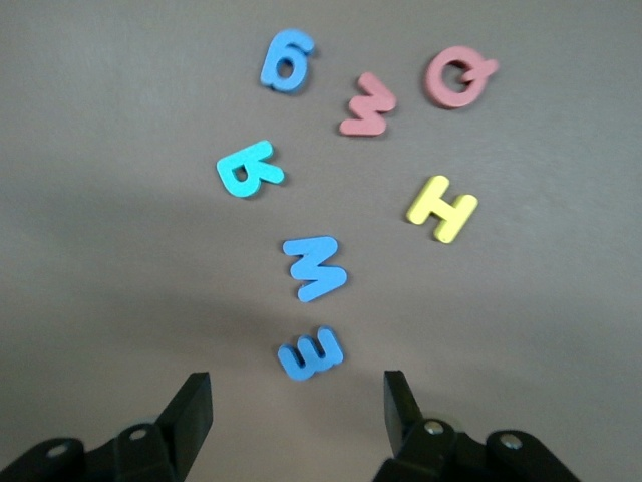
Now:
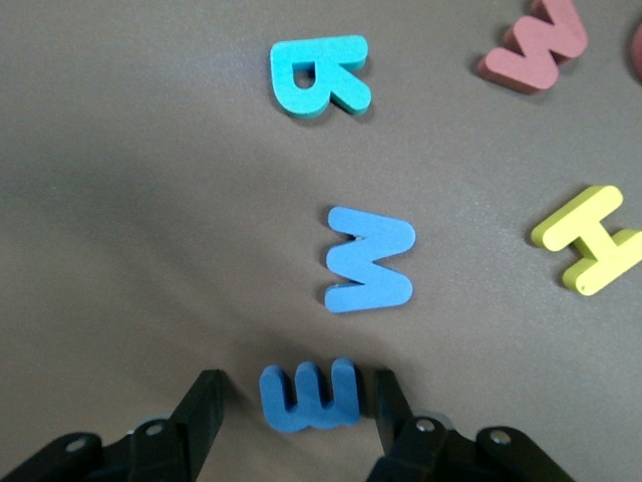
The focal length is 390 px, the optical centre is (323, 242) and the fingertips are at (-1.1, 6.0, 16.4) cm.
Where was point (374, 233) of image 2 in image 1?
[312, 249]
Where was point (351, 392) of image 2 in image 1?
[333, 344]
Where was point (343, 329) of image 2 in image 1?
[316, 309]
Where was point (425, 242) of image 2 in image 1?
[346, 242]
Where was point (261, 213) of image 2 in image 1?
[244, 258]
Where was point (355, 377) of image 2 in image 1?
[333, 334]
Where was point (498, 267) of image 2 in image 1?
[394, 242]
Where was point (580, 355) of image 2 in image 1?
[461, 277]
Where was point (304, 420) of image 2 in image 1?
[311, 369]
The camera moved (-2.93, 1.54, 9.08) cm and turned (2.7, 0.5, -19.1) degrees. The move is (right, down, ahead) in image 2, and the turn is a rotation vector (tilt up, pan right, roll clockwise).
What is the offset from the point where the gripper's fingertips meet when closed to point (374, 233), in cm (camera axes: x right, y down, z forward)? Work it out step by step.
In image 1: (312, 249)
Lens distortion: small
With the camera's turn undone = (312, 249) rotated by (-2.7, -0.5, 19.1) degrees = (304, 263)
Disparity in x = 304 - 374 = -70 px
Pixels from centre = 304 - 323 = -19 px
Depth = (focal length · move right - pixels from centre · move ahead) / disparity = (390 · (-2.93) - (-19) · 9.08) / (-70) = (-1142.7 - (-172.52)) / (-70) = -970.18 / (-70) = 13.9 cm
Right of the camera = (x - centre x) · depth / focal length = (374 - 323) · 13.9 / 390 = 1.8 cm
Down from the camera = (y - centre y) · depth / focal length = (233 - 242) · 13.9 / 390 = -0.3 cm
From the fingertips = (right, down, depth) - fingertips = (1.8, -0.3, 13.9) - (-1.1, 6.0, 16.4) = (2.9, -6.3, -2.5) cm
Between the fingers? no
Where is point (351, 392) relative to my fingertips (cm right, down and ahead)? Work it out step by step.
In image 1: (333, 344)
Lens distortion: small
With the camera's turn undone = (333, 344) rotated by (-2.7, -0.5, 19.1) degrees = (292, 361)
Disparity in x = 292 - 351 = -59 px
Pixels from centre = 292 - 323 = -31 px
Depth = (focal length · move right - pixels from centre · move ahead) / disparity = (390 · (-2.93) - (-31) · 9.08) / (-59) = (-1142.7 - (-281.48)) / (-59) = -861.22 / (-59) = 14.6 cm
Right of the camera = (x - centre x) · depth / focal length = (351 - 323) · 14.6 / 390 = 1.0 cm
Down from the camera = (y - centre y) · depth / focal length = (392 - 242) · 14.6 / 390 = 5.6 cm
From the fingertips = (right, down, depth) - fingertips = (1.0, 5.6, 14.6) - (-1.1, 6.0, 16.4) = (2.1, -0.4, -1.8) cm
Between the fingers? maybe
